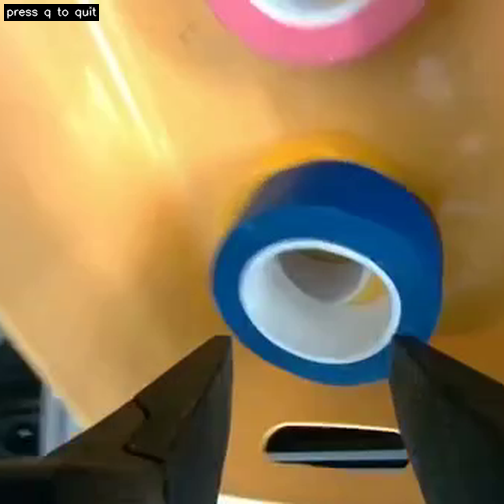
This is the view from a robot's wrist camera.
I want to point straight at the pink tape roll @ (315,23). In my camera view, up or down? Up
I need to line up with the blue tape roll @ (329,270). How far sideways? Right 0.8cm
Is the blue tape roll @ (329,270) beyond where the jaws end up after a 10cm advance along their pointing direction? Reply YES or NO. NO
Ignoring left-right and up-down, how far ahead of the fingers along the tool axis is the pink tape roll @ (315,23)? 3.9cm
